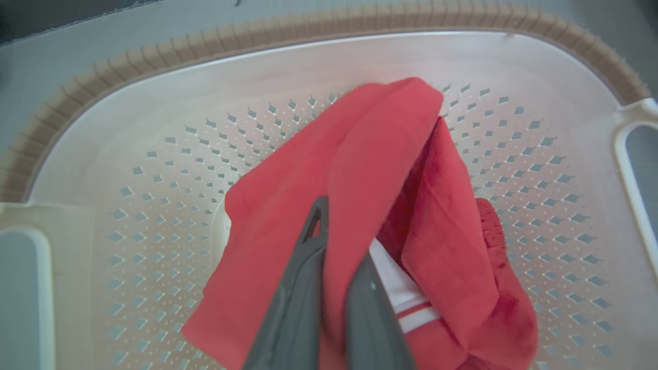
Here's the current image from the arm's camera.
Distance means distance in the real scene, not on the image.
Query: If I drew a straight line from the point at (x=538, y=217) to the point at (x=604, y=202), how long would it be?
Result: 4.1 centimetres.
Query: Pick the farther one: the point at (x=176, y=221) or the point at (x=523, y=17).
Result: The point at (x=176, y=221).
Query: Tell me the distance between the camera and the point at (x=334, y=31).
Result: 13.3 centimetres.
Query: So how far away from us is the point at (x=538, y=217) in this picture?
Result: 17.7 centimetres.
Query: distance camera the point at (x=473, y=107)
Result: 18.0 centimetres.
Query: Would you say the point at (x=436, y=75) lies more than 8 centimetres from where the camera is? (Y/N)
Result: Y.
